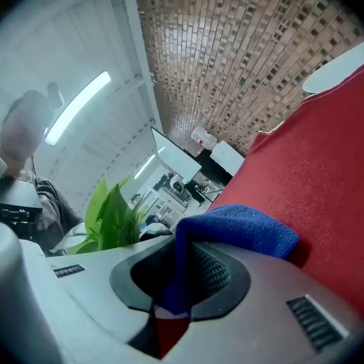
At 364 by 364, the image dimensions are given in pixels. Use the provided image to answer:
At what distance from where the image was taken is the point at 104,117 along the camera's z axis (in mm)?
1864

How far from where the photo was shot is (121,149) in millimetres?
3317

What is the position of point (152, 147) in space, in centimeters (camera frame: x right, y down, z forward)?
(-142.1, -166.1, 494.5)

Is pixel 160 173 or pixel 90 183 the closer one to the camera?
pixel 90 183

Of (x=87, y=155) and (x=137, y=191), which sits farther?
(x=137, y=191)

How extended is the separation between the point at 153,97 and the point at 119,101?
813mm

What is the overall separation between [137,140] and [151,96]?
1.77 metres

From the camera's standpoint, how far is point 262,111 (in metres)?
0.94

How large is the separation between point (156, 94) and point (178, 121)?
83.3 centimetres

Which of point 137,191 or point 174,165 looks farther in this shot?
point 137,191

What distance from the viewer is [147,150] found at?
4730 millimetres

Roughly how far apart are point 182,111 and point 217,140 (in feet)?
3.20

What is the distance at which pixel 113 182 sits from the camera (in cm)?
415.0

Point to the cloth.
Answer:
(241, 228)

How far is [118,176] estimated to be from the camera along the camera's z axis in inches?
163.46

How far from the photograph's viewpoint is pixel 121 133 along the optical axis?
2840 mm

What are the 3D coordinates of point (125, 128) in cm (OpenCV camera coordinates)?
(-169.8, -161.3, 282.1)

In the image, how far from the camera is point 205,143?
6.292 feet
